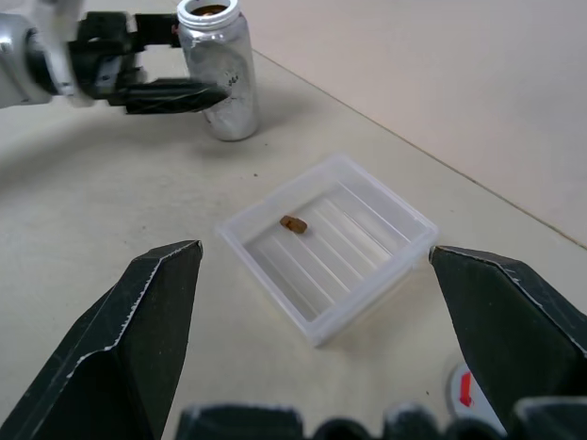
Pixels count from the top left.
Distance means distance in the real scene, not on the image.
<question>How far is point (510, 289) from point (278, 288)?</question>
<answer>about 18.3 cm</answer>
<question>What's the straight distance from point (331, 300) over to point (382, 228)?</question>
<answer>about 6.6 cm</answer>
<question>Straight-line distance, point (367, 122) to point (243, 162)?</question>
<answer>about 11.8 cm</answer>
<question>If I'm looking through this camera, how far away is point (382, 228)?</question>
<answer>about 26.7 cm</answer>
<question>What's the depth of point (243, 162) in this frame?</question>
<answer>about 31.6 cm</answer>
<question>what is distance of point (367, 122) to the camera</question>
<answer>about 33.6 cm</answer>
